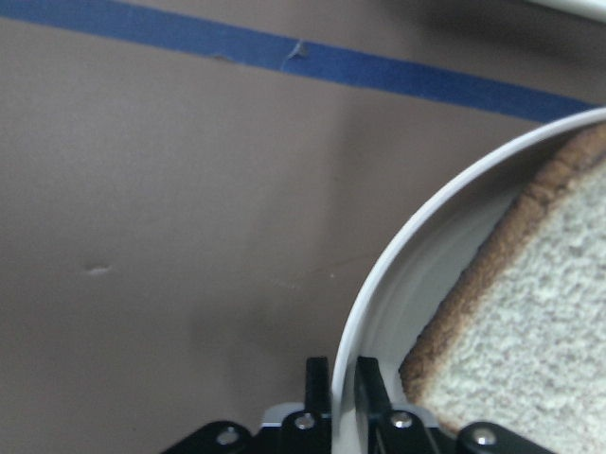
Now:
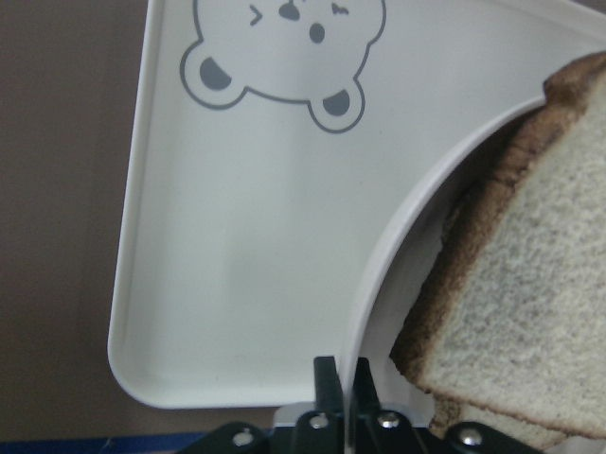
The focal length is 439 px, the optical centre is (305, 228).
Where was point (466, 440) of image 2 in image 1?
on the gripper
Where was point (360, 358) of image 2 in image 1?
on the gripper
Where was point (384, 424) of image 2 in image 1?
on the gripper
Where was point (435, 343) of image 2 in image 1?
moved
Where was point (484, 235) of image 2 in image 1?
moved
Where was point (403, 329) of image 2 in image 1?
moved
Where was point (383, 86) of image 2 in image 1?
out of view
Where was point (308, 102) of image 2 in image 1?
out of view
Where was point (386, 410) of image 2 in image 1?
on the gripper
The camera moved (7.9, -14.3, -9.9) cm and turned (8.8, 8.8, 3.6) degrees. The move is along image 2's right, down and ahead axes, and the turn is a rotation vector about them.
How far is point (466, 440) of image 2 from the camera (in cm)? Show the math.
In image 1: it moves with the camera, so can't triangulate
Depth by eye ≈ 10.3 cm
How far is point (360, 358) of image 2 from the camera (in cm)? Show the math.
In image 1: it moves with the camera, so can't triangulate
Depth by eye ≈ 15.3 cm
